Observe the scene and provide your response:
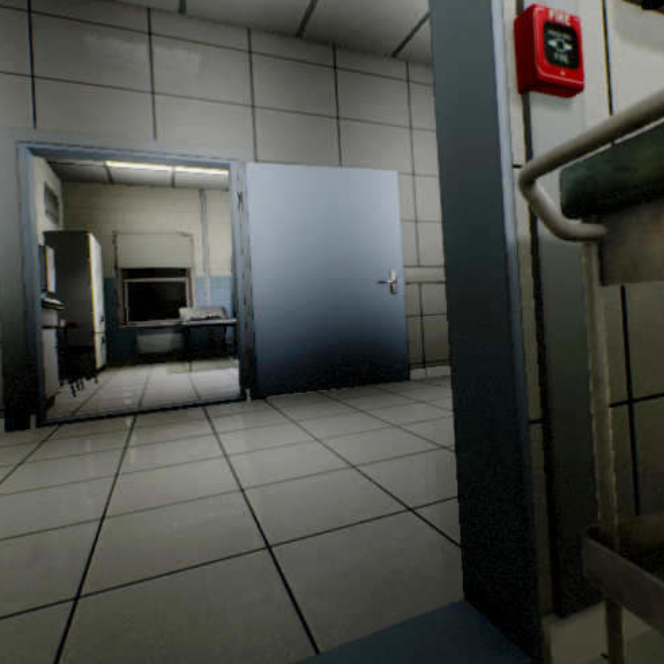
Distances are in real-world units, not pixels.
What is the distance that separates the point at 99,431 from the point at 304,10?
3686 millimetres

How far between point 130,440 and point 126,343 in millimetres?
5879

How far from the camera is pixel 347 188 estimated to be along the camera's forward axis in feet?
12.9

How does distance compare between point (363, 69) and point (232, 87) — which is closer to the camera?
point (232, 87)

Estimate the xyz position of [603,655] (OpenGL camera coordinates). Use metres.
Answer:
(0.53, -0.63, -0.86)

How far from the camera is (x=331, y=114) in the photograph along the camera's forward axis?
405 cm

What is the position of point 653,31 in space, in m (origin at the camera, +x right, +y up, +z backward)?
(0.75, 0.70, -0.94)

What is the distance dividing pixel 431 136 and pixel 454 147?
3.99 meters

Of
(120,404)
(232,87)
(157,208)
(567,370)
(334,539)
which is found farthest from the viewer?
(157,208)

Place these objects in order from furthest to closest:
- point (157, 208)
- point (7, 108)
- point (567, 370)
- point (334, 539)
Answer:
point (157, 208)
point (7, 108)
point (334, 539)
point (567, 370)

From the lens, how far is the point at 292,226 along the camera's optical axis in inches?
149

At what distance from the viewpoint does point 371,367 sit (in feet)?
13.2

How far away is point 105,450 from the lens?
8.42 feet

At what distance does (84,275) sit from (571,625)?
7006 millimetres

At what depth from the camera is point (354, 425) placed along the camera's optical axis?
2.72 m

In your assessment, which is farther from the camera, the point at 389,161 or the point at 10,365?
the point at 389,161

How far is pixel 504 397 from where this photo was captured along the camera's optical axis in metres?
0.84

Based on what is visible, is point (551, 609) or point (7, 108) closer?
point (551, 609)

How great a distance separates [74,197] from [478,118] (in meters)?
8.61

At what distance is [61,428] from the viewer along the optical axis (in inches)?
126

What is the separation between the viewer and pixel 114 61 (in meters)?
3.40

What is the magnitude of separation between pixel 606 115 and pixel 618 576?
2.89 ft

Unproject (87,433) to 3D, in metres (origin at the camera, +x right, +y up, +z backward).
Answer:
(-1.63, -0.67, -2.99)
